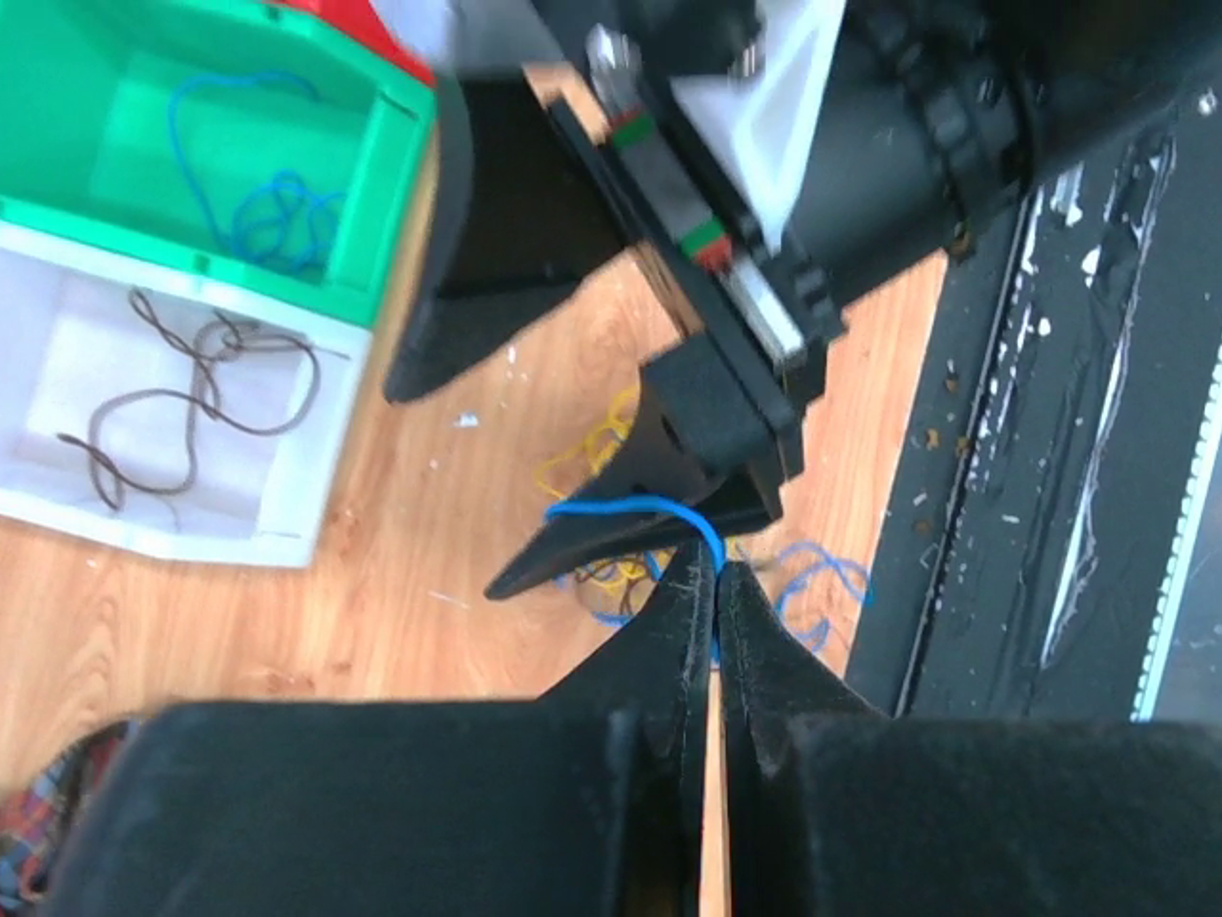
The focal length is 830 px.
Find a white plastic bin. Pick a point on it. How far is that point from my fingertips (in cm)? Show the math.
Where the fingertips would meet: at (715, 570), depth ≈ 14.9 cm
White plastic bin: at (27, 342), depth ≈ 40.7 cm
Forward = object depth - fingertip depth = 40.7 - 14.9 = 25.8 cm
Right of the fingertips ≈ -34.5 cm
Down from the fingertips ≈ -8.1 cm
Straight-line distance = √(forward² + right² + down²) = √(25.8² + (-34.5)² + (-8.1)²) = 43.8 cm
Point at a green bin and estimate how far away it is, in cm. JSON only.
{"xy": [123, 100], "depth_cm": 42.3}
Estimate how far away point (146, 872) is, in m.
0.030
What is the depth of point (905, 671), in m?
0.443
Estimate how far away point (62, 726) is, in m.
0.424
